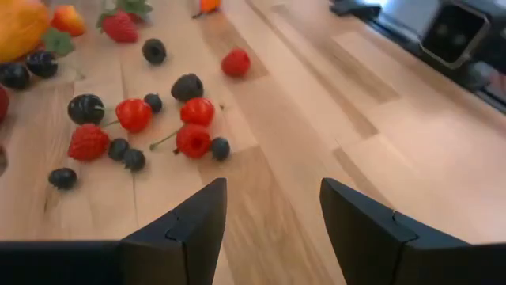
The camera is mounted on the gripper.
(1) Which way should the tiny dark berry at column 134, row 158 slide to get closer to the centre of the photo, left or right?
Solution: Right.
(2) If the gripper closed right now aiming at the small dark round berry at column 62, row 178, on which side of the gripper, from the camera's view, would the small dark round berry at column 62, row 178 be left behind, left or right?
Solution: Left.
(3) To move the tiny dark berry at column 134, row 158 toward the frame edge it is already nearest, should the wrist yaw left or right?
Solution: Right.
